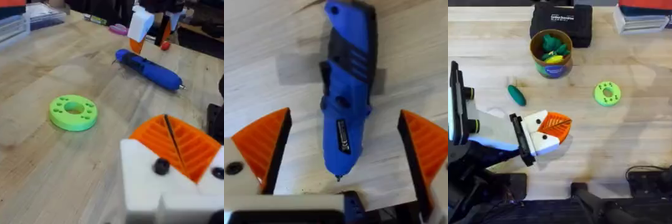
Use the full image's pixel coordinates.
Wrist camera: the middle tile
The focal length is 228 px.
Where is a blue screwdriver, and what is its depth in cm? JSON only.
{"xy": [346, 93], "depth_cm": 22.3}
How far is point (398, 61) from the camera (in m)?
0.248
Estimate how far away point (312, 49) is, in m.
0.237
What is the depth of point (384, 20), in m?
0.224
